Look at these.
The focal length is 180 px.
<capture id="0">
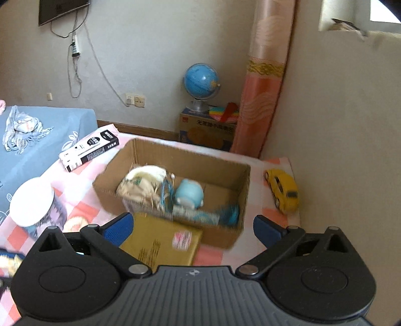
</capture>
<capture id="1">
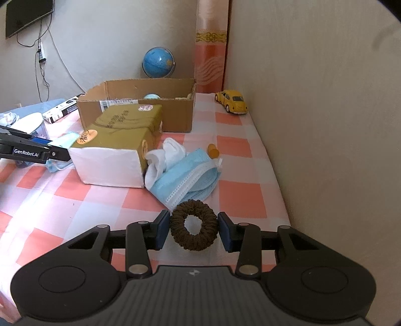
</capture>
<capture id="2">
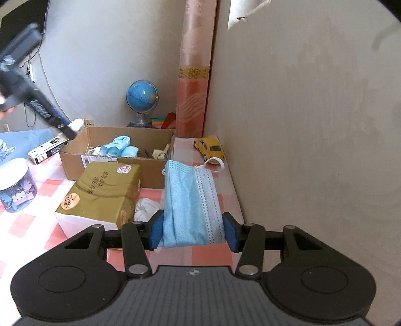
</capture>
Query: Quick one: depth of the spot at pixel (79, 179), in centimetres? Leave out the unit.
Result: 25.0
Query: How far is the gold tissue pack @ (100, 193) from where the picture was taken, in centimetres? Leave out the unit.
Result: 23.1
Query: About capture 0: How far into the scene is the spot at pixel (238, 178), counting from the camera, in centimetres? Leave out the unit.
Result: 33.2
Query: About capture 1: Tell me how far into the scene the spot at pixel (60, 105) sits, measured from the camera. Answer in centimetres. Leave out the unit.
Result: 42.8
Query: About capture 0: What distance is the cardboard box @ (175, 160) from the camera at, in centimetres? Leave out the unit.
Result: 35.1
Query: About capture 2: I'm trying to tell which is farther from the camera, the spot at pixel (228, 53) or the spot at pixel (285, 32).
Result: spot at pixel (228, 53)
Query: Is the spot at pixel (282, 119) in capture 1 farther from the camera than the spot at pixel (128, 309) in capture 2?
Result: Yep.
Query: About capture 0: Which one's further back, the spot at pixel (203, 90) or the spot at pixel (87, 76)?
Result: spot at pixel (87, 76)
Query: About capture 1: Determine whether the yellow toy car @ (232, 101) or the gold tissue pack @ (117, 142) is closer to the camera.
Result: gold tissue pack
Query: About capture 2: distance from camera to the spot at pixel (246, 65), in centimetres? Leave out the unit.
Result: 33.4
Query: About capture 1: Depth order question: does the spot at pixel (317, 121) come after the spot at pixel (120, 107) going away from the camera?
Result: Nope.
